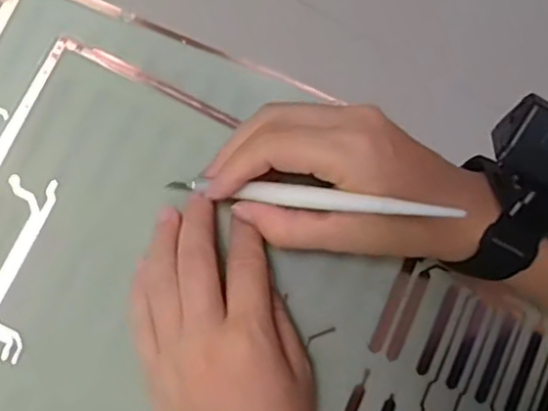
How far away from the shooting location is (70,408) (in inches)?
12.54

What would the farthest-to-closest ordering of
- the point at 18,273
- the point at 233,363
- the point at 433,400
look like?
the point at 433,400 > the point at 18,273 > the point at 233,363

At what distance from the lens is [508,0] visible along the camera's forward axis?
6.580 ft

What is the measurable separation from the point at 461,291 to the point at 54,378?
224 mm

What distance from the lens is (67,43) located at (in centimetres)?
33.3

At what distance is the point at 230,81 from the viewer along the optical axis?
0.37 m

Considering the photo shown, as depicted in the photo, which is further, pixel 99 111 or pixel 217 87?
pixel 217 87

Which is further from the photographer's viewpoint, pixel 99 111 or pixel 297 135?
pixel 99 111

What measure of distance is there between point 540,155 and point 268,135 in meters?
0.12

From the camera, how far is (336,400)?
0.34m

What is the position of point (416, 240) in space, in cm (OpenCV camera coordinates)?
(6.9, 1.7, 31.0)

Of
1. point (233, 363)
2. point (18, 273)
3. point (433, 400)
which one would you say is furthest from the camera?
point (433, 400)

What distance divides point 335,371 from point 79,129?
0.19 metres

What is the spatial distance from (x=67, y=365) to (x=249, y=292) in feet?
0.33

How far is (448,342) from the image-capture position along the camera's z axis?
14.08 inches

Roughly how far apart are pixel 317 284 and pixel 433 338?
0.243 ft

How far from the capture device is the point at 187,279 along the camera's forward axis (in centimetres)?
29.7

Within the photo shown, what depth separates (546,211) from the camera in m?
0.29

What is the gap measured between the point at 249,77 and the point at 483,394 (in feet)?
0.74

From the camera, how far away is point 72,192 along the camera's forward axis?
32.6cm

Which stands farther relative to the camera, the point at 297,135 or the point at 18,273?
the point at 18,273

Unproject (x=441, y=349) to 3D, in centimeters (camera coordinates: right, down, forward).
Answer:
(9.4, 8.1, 35.7)

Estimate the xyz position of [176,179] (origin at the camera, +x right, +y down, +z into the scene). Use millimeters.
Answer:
(-52, -14, 336)
